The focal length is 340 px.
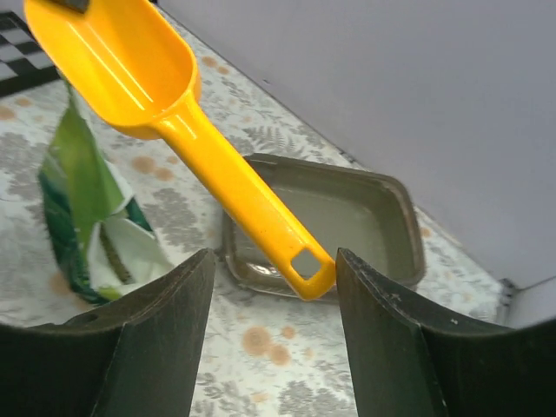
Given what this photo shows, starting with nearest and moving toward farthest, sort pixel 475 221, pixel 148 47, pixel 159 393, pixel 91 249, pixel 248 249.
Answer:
1. pixel 159 393
2. pixel 148 47
3. pixel 91 249
4. pixel 248 249
5. pixel 475 221

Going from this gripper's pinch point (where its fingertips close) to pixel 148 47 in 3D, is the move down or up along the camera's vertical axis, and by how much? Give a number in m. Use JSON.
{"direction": "up", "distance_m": 0.111}

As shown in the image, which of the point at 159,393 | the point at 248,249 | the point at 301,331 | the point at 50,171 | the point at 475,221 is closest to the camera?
the point at 159,393

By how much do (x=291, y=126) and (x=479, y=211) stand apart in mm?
461

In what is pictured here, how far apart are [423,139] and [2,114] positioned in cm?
78.8

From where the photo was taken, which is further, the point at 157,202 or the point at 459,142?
the point at 459,142

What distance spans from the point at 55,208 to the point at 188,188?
0.809ft

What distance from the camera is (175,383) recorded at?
0.311 ft

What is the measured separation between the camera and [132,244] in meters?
0.35

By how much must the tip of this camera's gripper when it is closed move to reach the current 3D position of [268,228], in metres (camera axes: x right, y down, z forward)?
(-0.003, -0.012, 0.006)

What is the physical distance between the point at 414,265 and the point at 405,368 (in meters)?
0.57

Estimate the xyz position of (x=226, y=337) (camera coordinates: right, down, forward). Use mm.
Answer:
(-79, 189, 514)

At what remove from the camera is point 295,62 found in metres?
0.78

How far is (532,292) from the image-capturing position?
0.75m

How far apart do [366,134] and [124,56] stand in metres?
0.67

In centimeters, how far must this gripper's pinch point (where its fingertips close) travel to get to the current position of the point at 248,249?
36.8

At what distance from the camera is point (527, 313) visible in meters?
0.72

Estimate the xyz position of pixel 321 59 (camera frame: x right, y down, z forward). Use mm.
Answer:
(95, -332, 739)

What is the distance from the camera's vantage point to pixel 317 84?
30.71 inches

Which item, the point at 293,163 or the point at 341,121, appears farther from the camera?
the point at 341,121

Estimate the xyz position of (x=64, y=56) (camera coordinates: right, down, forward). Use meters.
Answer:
(-0.114, -0.083, 0.180)

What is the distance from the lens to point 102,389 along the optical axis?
60 mm

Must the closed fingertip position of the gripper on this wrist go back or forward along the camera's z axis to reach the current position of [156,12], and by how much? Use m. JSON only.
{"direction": "forward", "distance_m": 0.032}

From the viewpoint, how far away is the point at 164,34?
0.18 m

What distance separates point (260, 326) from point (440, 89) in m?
0.54

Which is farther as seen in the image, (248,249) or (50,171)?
(248,249)

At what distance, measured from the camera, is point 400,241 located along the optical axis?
0.67 meters
